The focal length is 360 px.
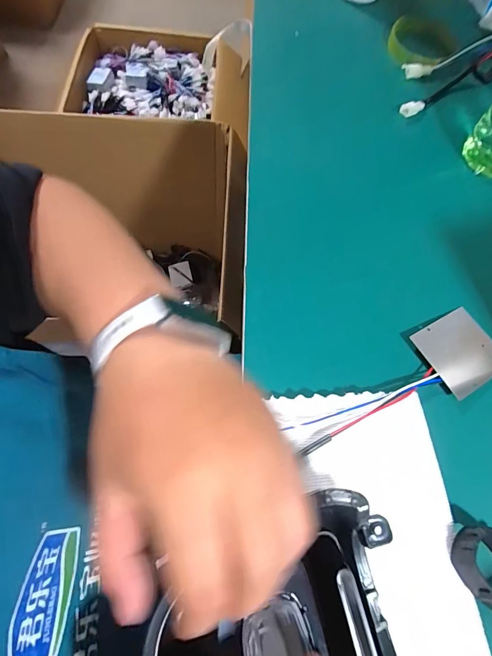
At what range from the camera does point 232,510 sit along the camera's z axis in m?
0.132

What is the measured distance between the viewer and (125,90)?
1.223 m

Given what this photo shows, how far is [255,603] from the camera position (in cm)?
13.5

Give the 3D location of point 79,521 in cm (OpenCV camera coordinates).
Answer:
(-9.6, 11.2, 20.9)

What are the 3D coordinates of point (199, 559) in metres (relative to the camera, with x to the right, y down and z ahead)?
(-0.017, 0.082, 0.129)

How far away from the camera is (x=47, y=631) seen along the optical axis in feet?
0.604

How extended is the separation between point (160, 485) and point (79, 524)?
11.9 cm

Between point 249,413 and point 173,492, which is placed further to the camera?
point 249,413

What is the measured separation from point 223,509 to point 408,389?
7.90 inches

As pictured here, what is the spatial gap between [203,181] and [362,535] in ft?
2.696

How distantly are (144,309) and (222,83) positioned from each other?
125.0 cm

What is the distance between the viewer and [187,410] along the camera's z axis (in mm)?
145

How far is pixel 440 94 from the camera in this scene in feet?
1.446

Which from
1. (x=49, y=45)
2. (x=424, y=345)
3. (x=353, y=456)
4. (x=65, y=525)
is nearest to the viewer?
(x=65, y=525)

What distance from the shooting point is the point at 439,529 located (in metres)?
0.241

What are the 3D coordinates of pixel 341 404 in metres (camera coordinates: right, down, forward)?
(0.071, 0.057, 0.270)

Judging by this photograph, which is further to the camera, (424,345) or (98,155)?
(98,155)

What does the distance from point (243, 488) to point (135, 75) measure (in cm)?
147.7

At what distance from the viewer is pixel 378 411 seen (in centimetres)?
26.8

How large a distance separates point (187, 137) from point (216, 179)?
118 mm

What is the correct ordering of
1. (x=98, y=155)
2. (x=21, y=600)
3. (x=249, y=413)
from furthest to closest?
(x=98, y=155)
(x=21, y=600)
(x=249, y=413)

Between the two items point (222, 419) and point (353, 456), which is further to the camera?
point (353, 456)

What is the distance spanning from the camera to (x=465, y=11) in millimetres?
516
